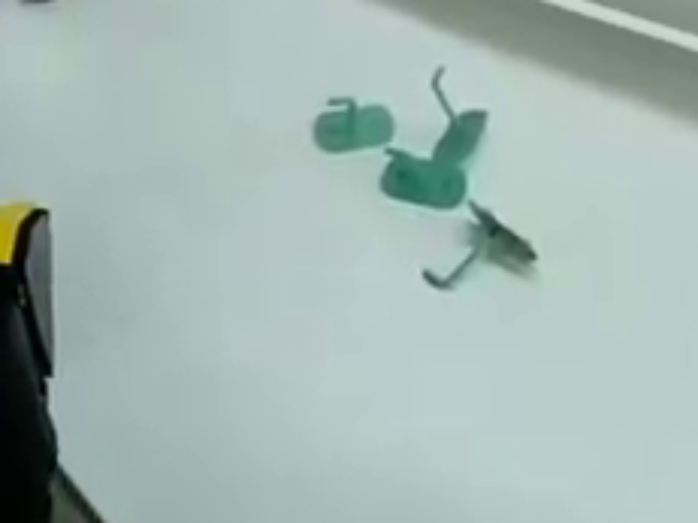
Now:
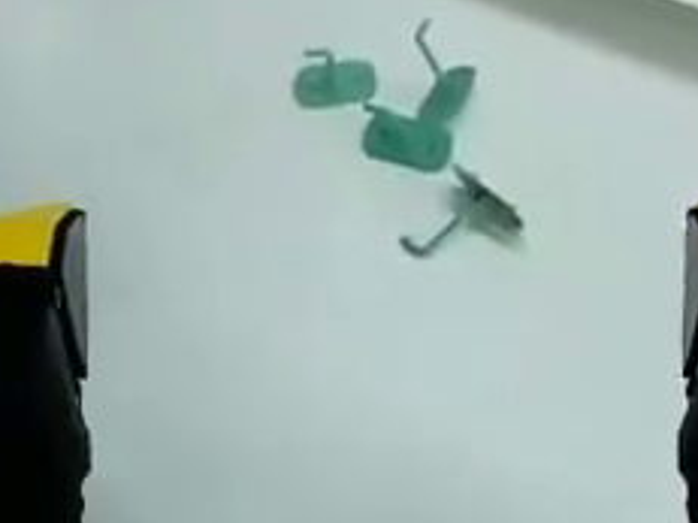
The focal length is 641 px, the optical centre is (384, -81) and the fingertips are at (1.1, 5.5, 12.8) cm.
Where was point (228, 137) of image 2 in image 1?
[250, 179]
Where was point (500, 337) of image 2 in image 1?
[517, 362]
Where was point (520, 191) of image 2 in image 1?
[531, 226]
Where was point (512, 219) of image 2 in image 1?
[526, 252]
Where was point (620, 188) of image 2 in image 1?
[632, 219]
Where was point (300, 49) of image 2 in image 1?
[324, 98]
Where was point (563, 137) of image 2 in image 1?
[572, 175]
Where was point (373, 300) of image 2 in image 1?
[389, 333]
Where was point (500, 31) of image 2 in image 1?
[510, 77]
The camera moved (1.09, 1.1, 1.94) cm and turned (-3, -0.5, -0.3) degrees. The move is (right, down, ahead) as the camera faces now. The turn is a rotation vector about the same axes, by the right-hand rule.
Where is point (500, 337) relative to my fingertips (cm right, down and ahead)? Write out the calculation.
Same point in image 1: (517, 362)
Lens distortion: too large to triangulate
Estimated depth ~ 20.5 cm
Right of the camera ~ 4.4 cm
Down from the camera ~ 16.0 cm
From the fingertips = (right, down, depth) - fingertips = (4.4, 16.0, 20.5) - (1.1, 5.5, 12.8) = (3.3, 10.5, 7.7) cm
Would closing now pinch that exact spot? no
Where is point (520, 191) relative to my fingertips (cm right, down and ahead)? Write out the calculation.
Same point in image 1: (531, 226)
Lens distortion: too large to triangulate
Estimated depth ~ 26.9 cm
Right of the camera ~ 6.2 cm
Down from the camera ~ 12.4 cm
From the fingertips = (right, down, depth) - fingertips = (6.2, 12.4, 26.9) - (1.1, 5.5, 12.8) = (5.1, 6.9, 14.1) cm
Would closing now pinch that exact spot? no
